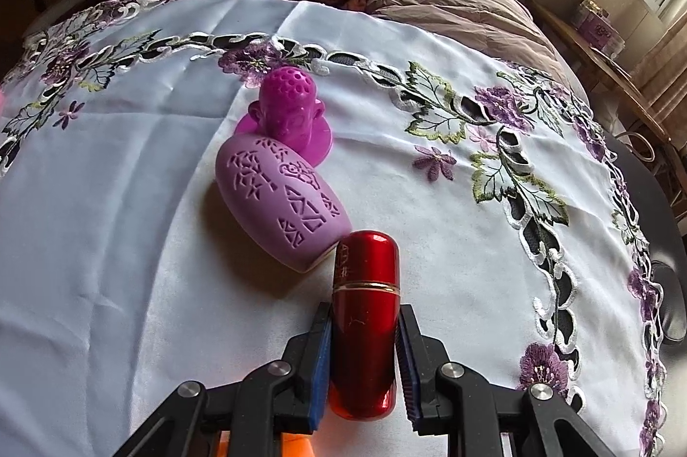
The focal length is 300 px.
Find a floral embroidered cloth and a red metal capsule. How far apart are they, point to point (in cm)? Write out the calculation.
Floral embroidered cloth: pixel (121, 283), depth ≈ 10.1 cm
Red metal capsule: pixel (366, 283), depth ≈ 10.5 cm
Gap across the image ≈ 11.0 cm
Depth gap = 10.5 − 10.1 = 0.4 cm
Total distance = √(gap across the image² + depth gap²) = √(11.0² + 0.4²) = 11.0 cm
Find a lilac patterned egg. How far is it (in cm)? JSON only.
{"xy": [280, 200], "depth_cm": 11.4}
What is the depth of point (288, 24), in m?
0.211
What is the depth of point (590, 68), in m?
0.496
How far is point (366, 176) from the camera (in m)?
0.162
